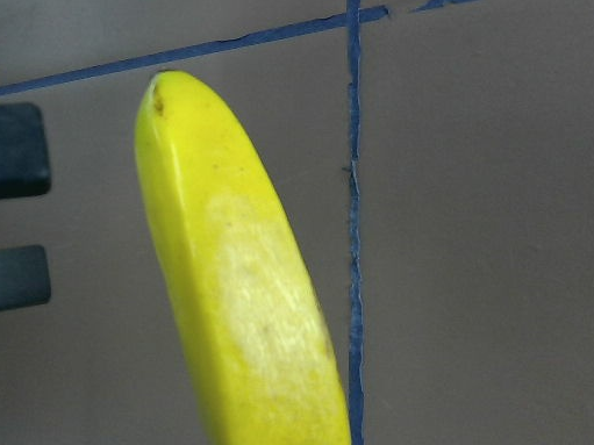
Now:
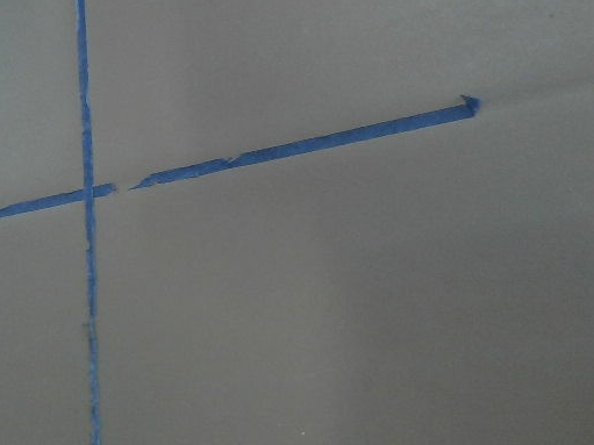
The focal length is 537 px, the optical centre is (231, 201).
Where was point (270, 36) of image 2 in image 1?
out of view
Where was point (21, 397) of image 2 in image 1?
hidden
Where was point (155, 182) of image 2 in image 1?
[448, 2]
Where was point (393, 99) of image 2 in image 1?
out of view
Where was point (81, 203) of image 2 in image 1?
[345, 29]
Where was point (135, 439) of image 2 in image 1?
[408, 297]
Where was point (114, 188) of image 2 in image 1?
[388, 11]
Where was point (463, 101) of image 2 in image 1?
out of view
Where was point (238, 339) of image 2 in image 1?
[563, 191]
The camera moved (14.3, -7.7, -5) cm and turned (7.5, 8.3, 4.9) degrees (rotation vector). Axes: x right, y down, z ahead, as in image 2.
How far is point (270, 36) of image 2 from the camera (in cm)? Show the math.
Same point in image 1: out of view, so can't triangulate
Estimated depth: about 42.5 cm
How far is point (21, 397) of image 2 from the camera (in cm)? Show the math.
Same point in image 1: hidden, so can't triangulate
Estimated depth: about 44.5 cm
